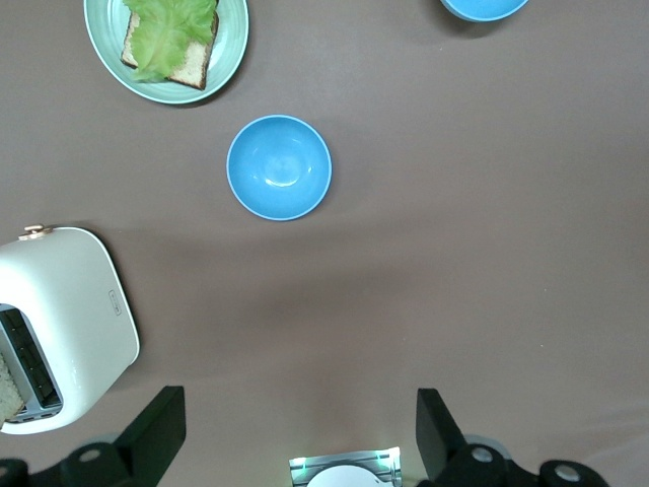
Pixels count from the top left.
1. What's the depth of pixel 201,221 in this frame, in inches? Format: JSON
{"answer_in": 22.7}
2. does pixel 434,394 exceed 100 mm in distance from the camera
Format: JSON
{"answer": true}
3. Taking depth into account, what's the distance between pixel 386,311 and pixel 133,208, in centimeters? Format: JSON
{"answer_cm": 41.1}
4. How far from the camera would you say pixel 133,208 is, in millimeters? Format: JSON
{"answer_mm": 568}
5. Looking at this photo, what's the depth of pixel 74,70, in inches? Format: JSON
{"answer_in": 20.3}
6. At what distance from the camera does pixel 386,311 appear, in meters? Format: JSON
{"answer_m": 0.620}
